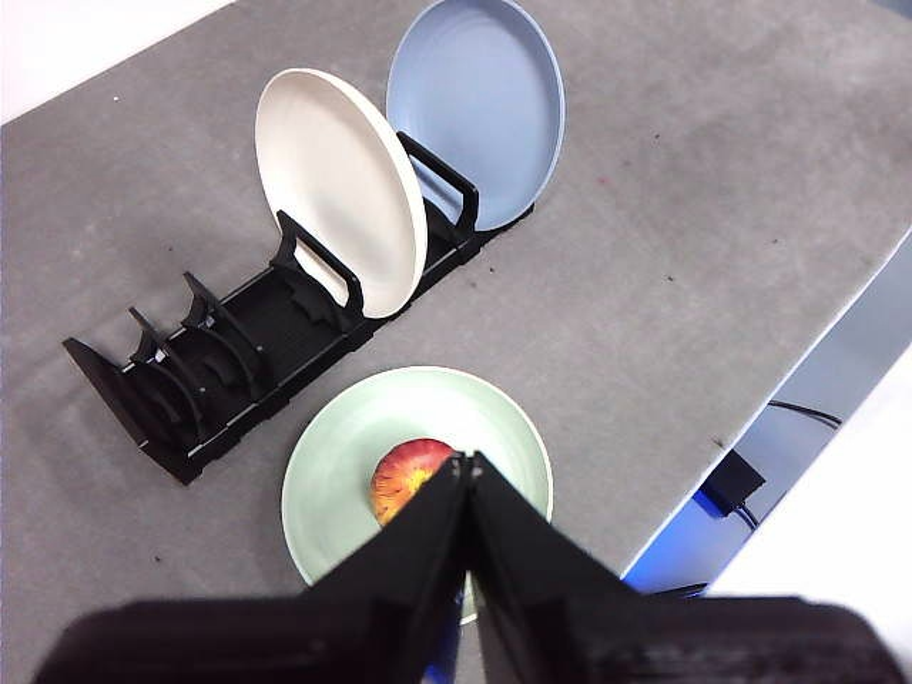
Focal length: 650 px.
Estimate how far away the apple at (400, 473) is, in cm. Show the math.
Actual span ≈ 6.3 cm
Edge pixels: (372, 504), (432, 439)
Span in pixels = √((432 − 372)² + (504 − 439)²) = 88 px
Distance from the camera = focal length × actual span ÷ span in pixels = 650 × 6.3 ÷ 88 = 46.5 cm
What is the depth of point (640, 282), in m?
0.601
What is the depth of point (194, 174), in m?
0.684
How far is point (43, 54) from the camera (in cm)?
71.9
